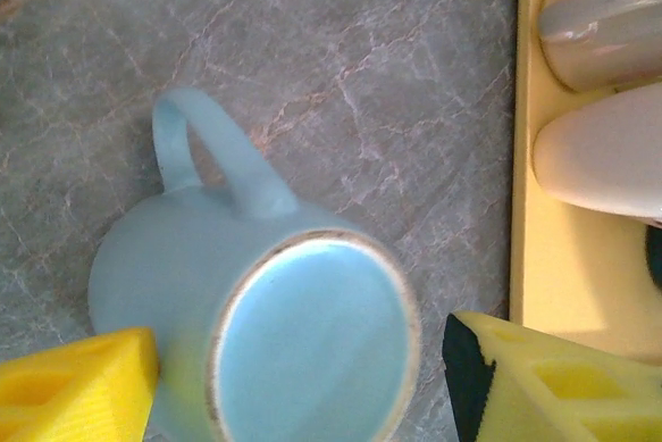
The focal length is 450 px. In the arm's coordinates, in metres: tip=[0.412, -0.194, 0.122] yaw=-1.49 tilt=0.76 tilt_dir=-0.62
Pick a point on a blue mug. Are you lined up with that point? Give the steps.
Blue mug: pixel (279, 311)
Spot straight below the gripper: (291, 332)
Gap right in the image ≈ -0.004 m
Gap up in the image ≈ 0.004 m
Image right, in the arm's axes = (cos(yaw), sin(yaw)) = (cos(-1.49), sin(-1.49)) = (0.081, -0.997)
Image up, in the arm's axes = (-sin(yaw), cos(yaw)) = (0.997, 0.081)
Move = gap right · image right + gap up · image up = -0.004 · (0.081, -0.997) + 0.004 · (0.997, 0.081) = (0.004, 0.004) m
New position = tip + move = (0.412, -0.194) + (0.004, 0.004) = (0.416, -0.190) m
Distance to move = √(0.004² + 0.004²) = 0.006 m
Lined up (within 0.02 m)? 0.006 < 0.02, so yes
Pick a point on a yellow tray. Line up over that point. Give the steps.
Yellow tray: pixel (583, 288)
Spot straight below the gripper: (291, 332)
Gap right in the image ≈ 0.297 m
Gap up in the image ≈ -0.029 m, ignoring height (the point only appears above the landing spot because of the viewpoint)
Image right, in the arm's axes = (cos(yaw), sin(yaw)) = (cos(-1.49), sin(-1.49)) = (0.081, -0.997)
Image up, in the arm's axes = (-sin(yaw), cos(yaw)) = (0.997, 0.081)
Move = gap right · image right + gap up · image up = 0.297 · (0.081, -0.997) + (-0.029) · (0.997, 0.081) = (-0.005, -0.298) m
New position = tip + move = (0.412, -0.194) + (-0.005, -0.298) = (0.407, -0.492) m
Distance to move = √((-0.005)² + (-0.298)²) = 0.298 m
Already lined up (within 0.02 m)? 0.298 ≥ 0.02, so no
